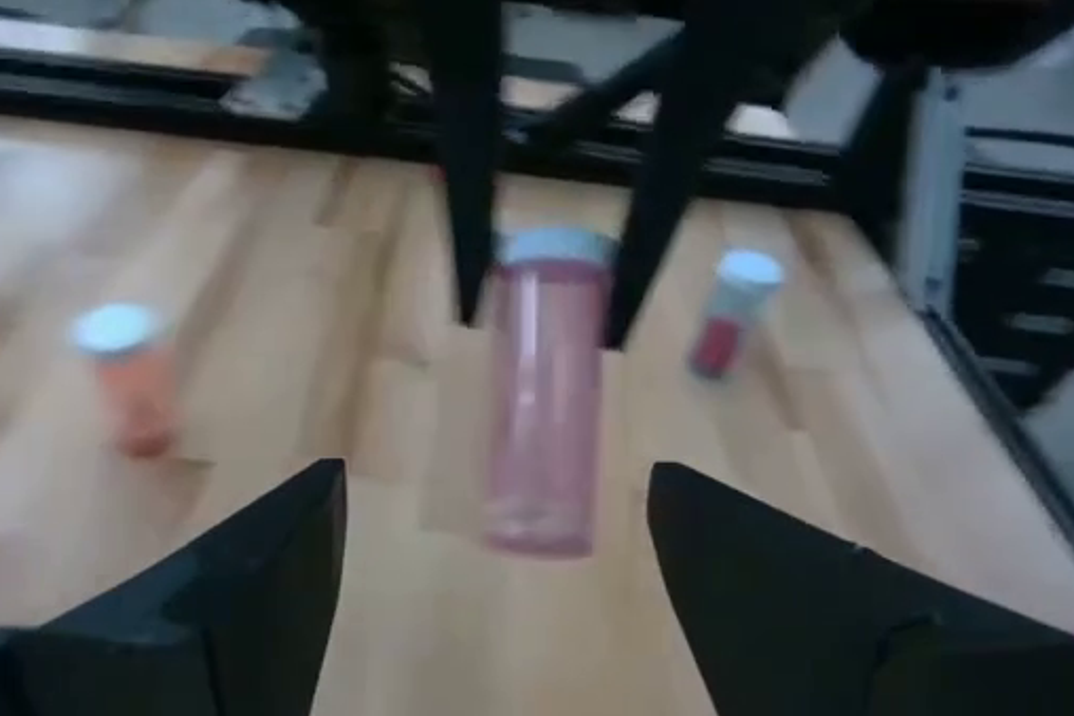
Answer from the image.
how wide the small pink-pill medicine bottle @ (552, 277) is in m? Digits only.
0.020
How long does the small pink-pill medicine bottle @ (552, 277) measure from end to end in m? Digits only.
0.062
